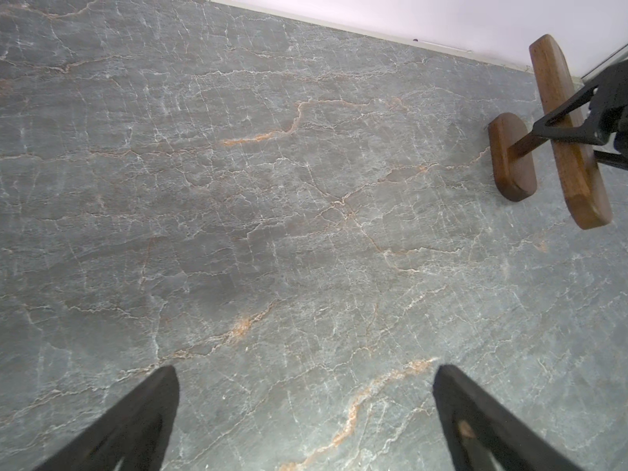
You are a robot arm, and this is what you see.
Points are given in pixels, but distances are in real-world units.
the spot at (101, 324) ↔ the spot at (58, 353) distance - 1 in.
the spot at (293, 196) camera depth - 10 in.
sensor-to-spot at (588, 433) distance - 11 in.
